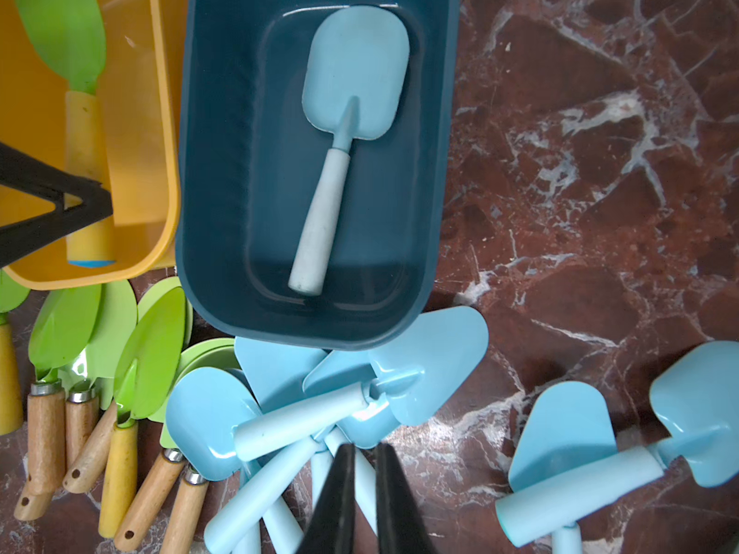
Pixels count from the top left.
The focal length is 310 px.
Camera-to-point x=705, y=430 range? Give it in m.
Approximately 0.200 meters
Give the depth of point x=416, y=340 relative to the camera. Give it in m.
Approximately 0.215 meters
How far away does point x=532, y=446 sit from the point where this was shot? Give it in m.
Approximately 0.223 meters
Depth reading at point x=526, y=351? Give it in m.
Approximately 0.234 meters
